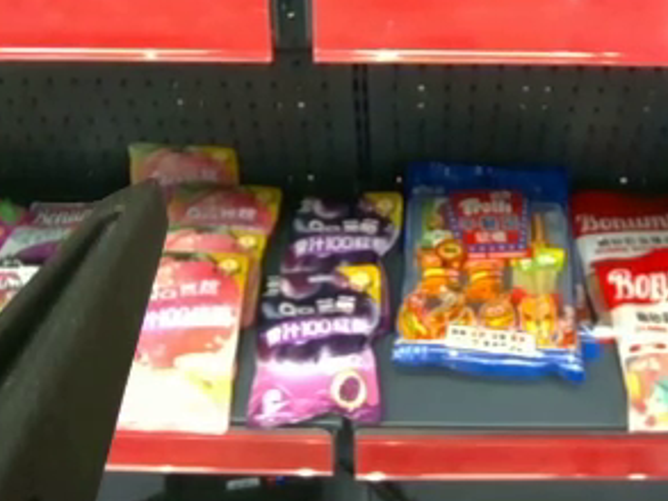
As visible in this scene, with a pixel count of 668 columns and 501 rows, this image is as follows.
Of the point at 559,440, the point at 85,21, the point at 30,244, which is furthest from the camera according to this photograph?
the point at 30,244

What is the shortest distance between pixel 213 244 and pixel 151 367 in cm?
12.5

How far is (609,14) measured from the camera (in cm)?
29.0

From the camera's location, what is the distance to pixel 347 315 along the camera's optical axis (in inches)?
25.35

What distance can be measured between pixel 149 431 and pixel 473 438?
0.254 metres

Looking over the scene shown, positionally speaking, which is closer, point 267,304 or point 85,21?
point 85,21

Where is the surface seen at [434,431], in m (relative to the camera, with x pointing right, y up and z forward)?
(0.080, -0.143, 0.582)

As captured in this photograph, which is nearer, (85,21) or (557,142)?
(85,21)

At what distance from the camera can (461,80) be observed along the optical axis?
68.2 centimetres

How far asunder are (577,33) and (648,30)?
2.9cm

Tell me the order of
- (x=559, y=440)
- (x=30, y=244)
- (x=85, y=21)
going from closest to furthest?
(x=85, y=21), (x=559, y=440), (x=30, y=244)

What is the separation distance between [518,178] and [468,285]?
0.464 feet

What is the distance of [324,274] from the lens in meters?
0.674

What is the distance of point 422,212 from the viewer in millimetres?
684

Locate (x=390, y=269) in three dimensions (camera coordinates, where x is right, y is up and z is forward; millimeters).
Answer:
(53, -18, 675)

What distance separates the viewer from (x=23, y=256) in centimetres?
69.8

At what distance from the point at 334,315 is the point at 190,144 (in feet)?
0.807

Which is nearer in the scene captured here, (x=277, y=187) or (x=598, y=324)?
(x=598, y=324)

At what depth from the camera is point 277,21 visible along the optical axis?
1.035 ft

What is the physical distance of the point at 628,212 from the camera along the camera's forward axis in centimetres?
70.1

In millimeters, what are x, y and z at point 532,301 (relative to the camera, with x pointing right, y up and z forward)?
(170, -44, 621)

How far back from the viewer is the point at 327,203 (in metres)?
0.722

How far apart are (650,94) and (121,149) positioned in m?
0.524
